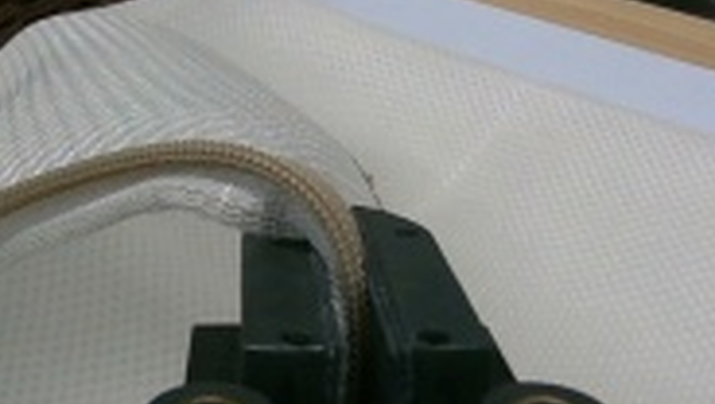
The point at (60, 301) is at a depth of 24.4 cm.
The range from the camera to the point at (102, 262) is 25.7 cm.
Out of the point at (584, 207) and the point at (277, 347), the one further from the camera is the point at (584, 207).
